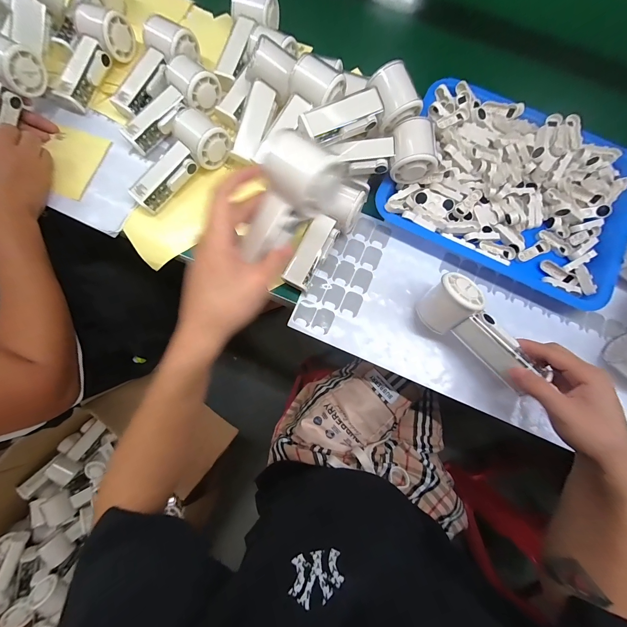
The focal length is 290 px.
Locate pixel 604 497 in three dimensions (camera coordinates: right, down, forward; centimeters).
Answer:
(28.0, 17.7, 27.5)

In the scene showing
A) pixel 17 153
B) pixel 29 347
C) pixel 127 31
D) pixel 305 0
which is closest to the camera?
pixel 29 347

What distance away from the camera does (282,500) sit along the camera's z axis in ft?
1.360

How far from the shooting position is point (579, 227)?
408mm

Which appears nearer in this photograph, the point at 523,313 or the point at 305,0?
the point at 523,313

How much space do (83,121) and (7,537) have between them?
0.962 m

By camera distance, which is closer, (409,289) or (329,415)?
(409,289)

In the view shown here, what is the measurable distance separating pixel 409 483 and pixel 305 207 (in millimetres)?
434

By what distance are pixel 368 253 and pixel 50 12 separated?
1.877 feet

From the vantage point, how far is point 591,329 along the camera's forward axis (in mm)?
389

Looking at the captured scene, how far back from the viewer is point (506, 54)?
2.144ft

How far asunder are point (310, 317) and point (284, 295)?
0.047 m

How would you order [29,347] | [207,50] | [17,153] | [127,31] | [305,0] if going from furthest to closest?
[305,0] → [207,50] → [127,31] → [17,153] → [29,347]

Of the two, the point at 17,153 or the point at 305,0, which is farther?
the point at 305,0

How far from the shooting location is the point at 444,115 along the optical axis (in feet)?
1.331

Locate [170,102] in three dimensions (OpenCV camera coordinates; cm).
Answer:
(-20.4, -29.9, 40.6)

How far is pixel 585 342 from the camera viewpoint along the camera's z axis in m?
0.391

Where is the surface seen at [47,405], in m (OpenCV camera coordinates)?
(-0.309, 0.106, 0.332)

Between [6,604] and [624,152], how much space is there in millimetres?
1466

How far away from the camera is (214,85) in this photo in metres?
0.412

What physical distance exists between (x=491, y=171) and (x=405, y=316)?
0.786 ft

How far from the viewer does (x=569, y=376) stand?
0.292 meters

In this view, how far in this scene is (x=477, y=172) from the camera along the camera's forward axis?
40.6cm
